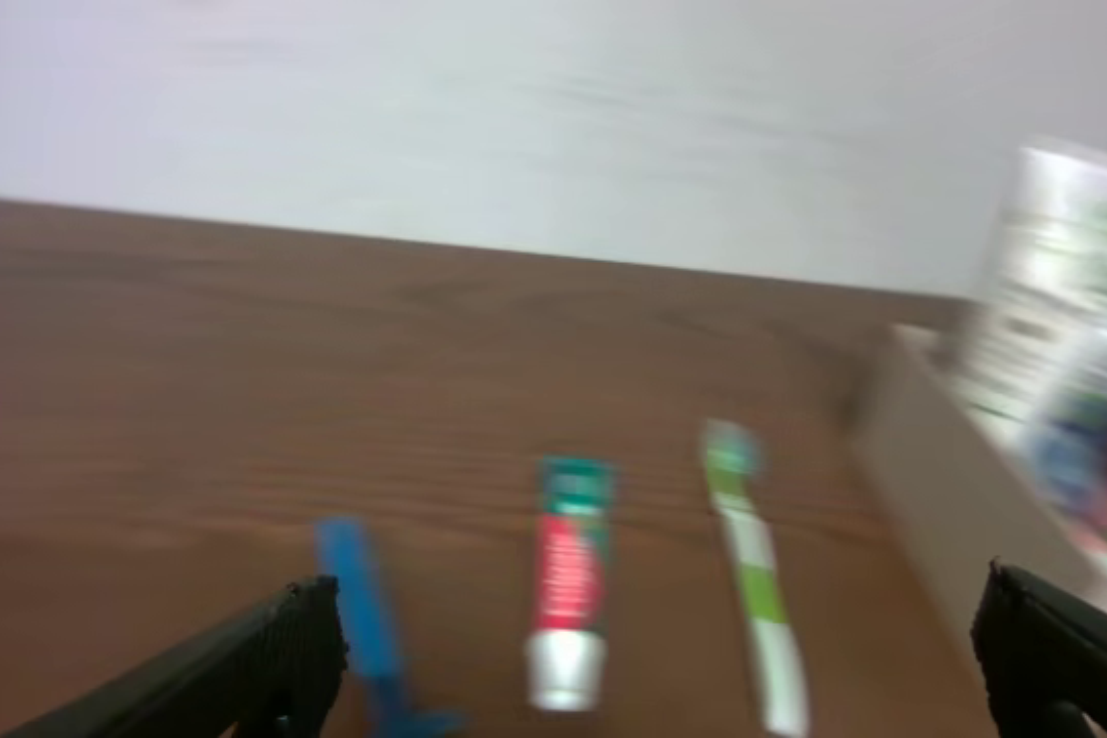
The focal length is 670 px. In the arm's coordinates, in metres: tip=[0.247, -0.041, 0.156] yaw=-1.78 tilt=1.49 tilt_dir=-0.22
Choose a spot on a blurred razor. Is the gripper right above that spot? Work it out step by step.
Blurred razor: pixel (359, 616)
Going straight down, the gripper lands: below the image
Offset right in the image ≈ -0.082 m
Offset up in the image ≈ 0.110 m
Image right, in the arm's axes = (cos(yaw), sin(yaw)) = (cos(-1.78), sin(-1.78)) = (-0.208, -0.978)
Image up, in the arm's axes = (-sin(yaw), cos(yaw)) = (0.978, -0.208)
Move = offset right × image right + offset up × image up = -0.082 × (-0.208, -0.978) + 0.110 × (0.978, -0.208) = (0.125, 0.057) m
Goal = tip + move = (0.247, -0.041) + (0.125, 0.057) = (0.372, 0.016) m
Length of the move = √(0.125² + 0.057²) = 0.137 m
Lined up (within 0.02 m)? 0.137 ≥ 0.02, so no
